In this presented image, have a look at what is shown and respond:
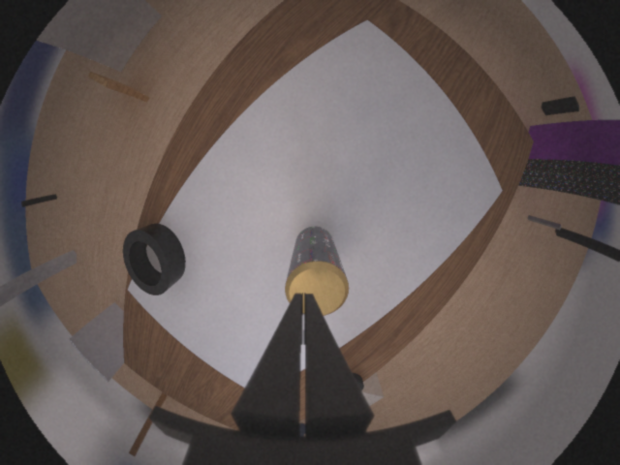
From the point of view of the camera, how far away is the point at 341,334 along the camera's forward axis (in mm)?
333

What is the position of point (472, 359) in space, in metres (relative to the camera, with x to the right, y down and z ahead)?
(1.823, 1.432, 1.520)

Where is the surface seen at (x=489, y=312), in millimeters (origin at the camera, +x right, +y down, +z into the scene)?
(1705, 758, 1351)

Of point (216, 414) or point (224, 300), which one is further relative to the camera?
point (216, 414)

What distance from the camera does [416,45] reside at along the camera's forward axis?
0.689ft

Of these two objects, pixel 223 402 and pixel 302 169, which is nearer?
pixel 302 169

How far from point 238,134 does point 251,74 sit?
96 millimetres

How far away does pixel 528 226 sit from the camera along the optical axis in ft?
3.75

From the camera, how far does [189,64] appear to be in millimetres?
891

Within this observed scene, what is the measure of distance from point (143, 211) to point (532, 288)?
3054mm

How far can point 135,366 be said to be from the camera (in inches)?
15.75

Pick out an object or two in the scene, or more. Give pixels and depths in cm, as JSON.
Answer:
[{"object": "can", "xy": [317, 270], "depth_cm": 15.7}]

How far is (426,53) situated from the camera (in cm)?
21.3

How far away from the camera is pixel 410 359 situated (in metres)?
1.45

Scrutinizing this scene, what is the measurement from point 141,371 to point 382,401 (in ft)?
7.39

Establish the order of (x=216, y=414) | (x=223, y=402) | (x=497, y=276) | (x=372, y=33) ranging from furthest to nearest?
(x=497, y=276), (x=216, y=414), (x=223, y=402), (x=372, y=33)

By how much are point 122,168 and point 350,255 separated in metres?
1.72

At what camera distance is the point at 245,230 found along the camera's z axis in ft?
0.94
